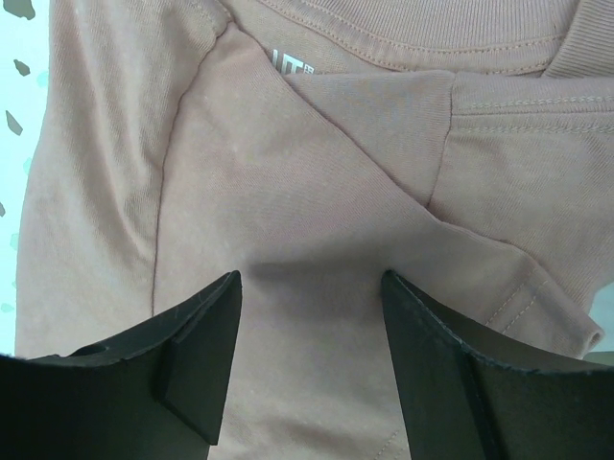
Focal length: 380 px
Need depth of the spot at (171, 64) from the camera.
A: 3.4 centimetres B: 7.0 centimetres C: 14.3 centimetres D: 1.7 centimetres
C
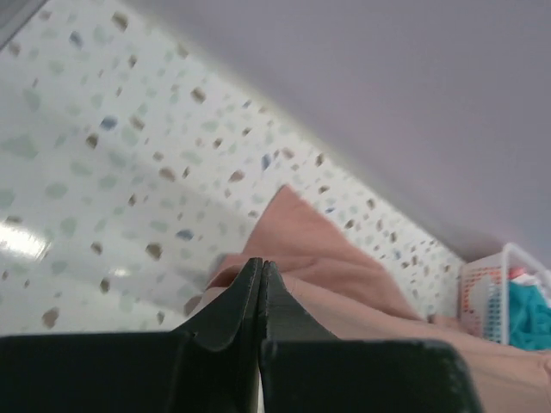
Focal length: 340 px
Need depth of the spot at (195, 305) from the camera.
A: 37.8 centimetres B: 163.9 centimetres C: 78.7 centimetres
A
